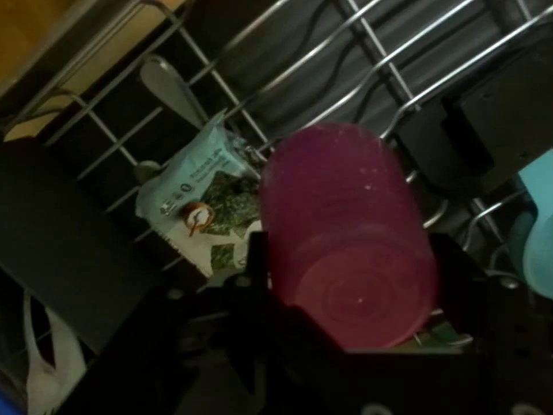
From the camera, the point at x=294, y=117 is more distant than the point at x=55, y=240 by 38mm.
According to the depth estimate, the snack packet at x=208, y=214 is 252mm from the camera.
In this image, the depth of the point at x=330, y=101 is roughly 278mm.
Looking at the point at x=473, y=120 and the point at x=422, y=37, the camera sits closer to the point at x=473, y=120.
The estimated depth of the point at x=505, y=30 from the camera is 256mm.
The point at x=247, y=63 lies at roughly 270mm from the camera.
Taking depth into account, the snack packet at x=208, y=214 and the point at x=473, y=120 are 150mm apart.
